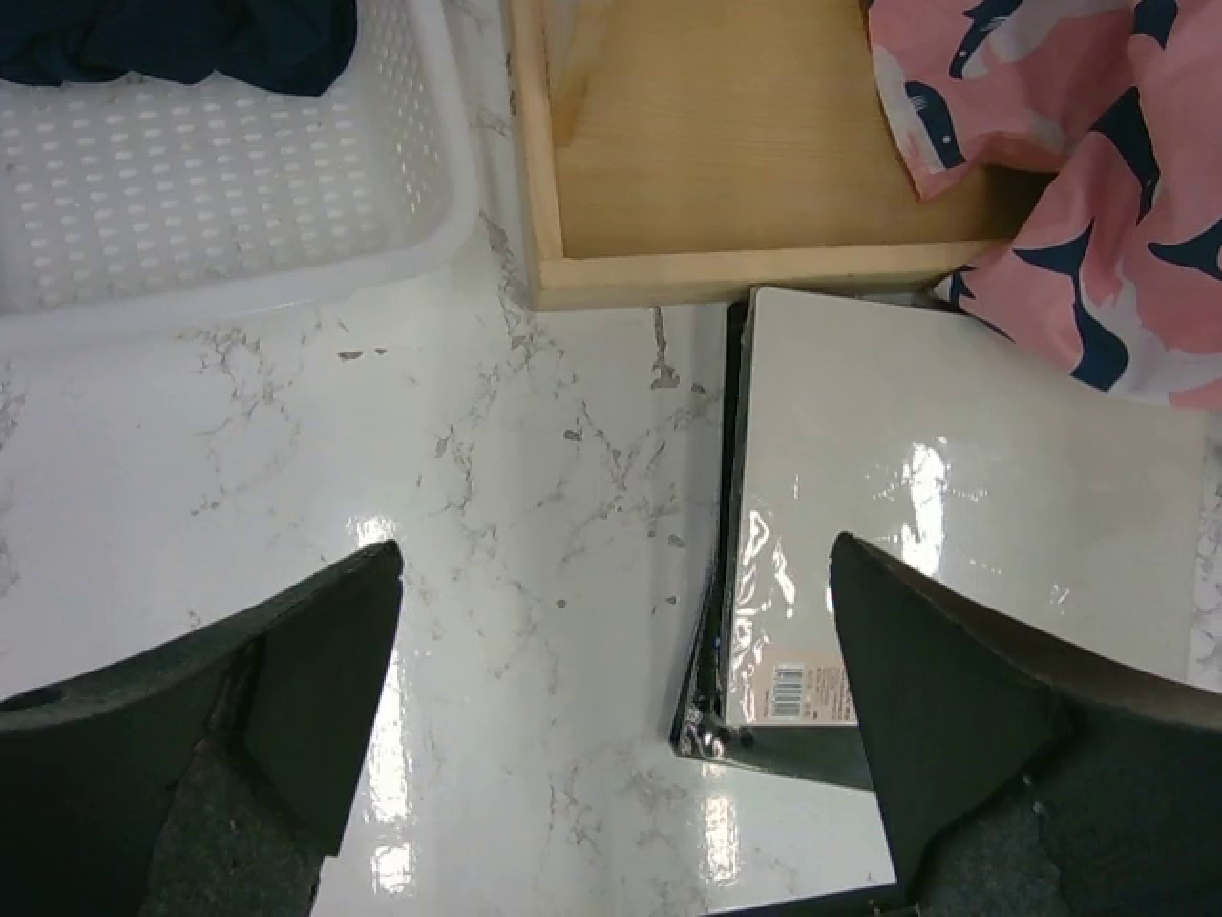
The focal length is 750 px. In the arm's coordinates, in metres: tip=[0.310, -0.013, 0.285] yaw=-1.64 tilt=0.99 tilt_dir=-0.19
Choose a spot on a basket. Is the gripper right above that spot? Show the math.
Basket: pixel (163, 205)
Going straight down, the gripper lands at: (529, 542)
Error right in the image ≈ -0.192 m
Error up in the image ≈ 0.173 m
Image right, in the arm's axes = (cos(yaw), sin(yaw)) = (cos(-1.64), sin(-1.64)) = (-0.069, -0.998)
Image up, in the arm's axes = (-sin(yaw), cos(yaw)) = (0.998, -0.069)
Move = error right × image right + error up × image up = -0.192 × (-0.069, -0.998) + 0.173 × (0.998, -0.069) = (0.186, 0.180) m
Target = tip + move = (0.310, -0.013) + (0.186, 0.180) = (0.496, 0.167) m
Length of the move = √(0.186² + 0.180²) = 0.259 m
Lined up (within 0.02 m)? 0.259 ≥ 0.02, so no
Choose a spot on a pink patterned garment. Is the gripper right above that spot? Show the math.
Pink patterned garment: pixel (1096, 94)
Going straight down, the gripper lands at: (529, 542)
Error right in the image ≈ 0.301 m
Error up in the image ≈ 0.243 m
Image right, in the arm's axes = (cos(yaw), sin(yaw)) = (cos(-1.64), sin(-1.64)) = (-0.069, -0.998)
Image up, in the arm's axes = (-sin(yaw), cos(yaw)) = (0.998, -0.069)
Move = error right × image right + error up × image up = 0.301 × (-0.069, -0.998) + 0.243 × (0.998, -0.069) = (0.222, -0.317) m
Target = tip + move = (0.310, -0.013) + (0.222, -0.317) = (0.532, -0.330) m
Length of the move = √(0.222² + (-0.317)²) = 0.387 m
Lined up (within 0.02 m)? 0.387 ≥ 0.02, so no
